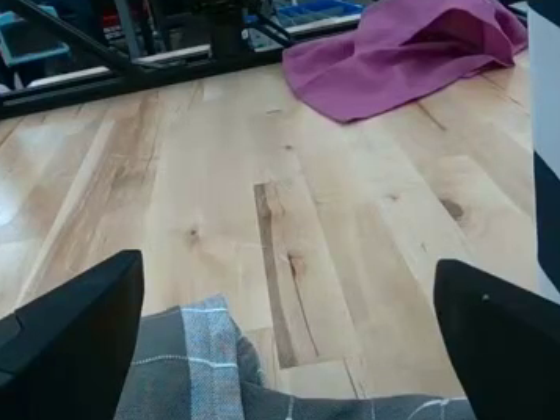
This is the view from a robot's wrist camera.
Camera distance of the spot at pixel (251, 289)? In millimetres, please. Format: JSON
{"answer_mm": 302}
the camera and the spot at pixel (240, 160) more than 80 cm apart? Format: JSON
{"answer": false}
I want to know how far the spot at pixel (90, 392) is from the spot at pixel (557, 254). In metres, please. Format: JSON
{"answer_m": 0.205}
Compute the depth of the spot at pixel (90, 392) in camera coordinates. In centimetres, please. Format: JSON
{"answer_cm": 7.8}
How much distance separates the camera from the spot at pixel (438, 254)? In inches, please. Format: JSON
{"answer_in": 11.9}
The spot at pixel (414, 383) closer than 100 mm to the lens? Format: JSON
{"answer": false}
